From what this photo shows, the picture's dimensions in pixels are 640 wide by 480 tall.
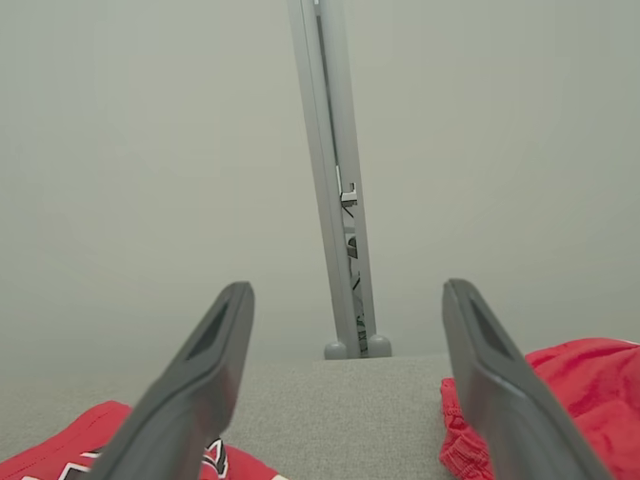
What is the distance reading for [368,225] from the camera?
72.6 cm

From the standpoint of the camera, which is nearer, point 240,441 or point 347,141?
point 240,441

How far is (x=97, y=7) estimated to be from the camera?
667 mm

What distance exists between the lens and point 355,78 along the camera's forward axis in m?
0.660

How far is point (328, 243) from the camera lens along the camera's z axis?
73.7 cm

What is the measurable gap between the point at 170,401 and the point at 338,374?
396 millimetres

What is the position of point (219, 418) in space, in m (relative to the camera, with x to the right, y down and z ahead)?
(-0.017, 0.031, 0.085)

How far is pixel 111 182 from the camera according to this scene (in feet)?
2.445

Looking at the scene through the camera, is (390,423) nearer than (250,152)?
Yes

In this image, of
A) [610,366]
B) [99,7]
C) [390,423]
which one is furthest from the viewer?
[99,7]

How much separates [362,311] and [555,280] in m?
0.304

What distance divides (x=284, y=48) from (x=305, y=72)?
0.045m

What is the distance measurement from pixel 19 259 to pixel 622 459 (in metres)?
0.872

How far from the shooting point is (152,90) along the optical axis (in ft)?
2.276

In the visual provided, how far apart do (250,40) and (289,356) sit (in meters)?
0.500

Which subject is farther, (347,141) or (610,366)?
(347,141)

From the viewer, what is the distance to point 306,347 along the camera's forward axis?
797mm

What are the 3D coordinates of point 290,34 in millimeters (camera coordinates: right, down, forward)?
(-41, -288, 649)

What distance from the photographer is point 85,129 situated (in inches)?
28.50

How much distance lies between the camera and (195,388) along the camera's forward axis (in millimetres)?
78

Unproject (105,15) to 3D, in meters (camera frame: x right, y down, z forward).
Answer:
(-0.309, -0.323, 0.669)

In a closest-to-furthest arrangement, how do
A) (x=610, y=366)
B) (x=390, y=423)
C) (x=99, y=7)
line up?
(x=610, y=366) < (x=390, y=423) < (x=99, y=7)

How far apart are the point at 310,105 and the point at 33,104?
0.425 m
